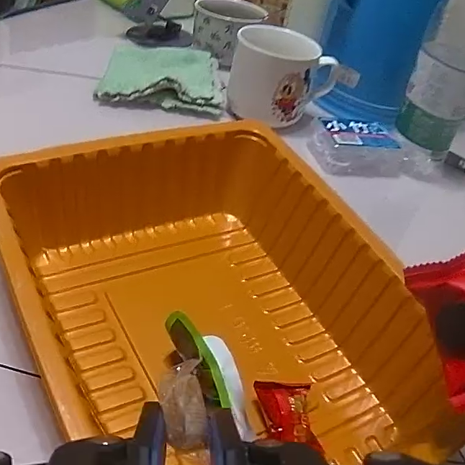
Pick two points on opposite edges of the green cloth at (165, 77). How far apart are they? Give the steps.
Actual size ≈ 12.0 cm
Edge pixels: (105, 70), (220, 84)
Apparent size = √((220 - 105)² + (84 - 70)²) = 116 px
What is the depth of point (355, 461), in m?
0.284
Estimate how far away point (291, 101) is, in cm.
48.9
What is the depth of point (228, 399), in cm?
26.5
